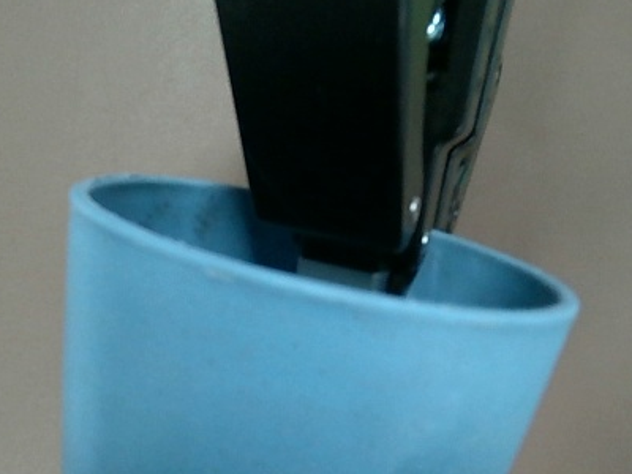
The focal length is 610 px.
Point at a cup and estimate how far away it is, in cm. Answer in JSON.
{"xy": [289, 444], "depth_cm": 8.1}
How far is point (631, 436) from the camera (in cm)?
44.8
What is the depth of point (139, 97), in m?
0.396
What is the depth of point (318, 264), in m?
0.130
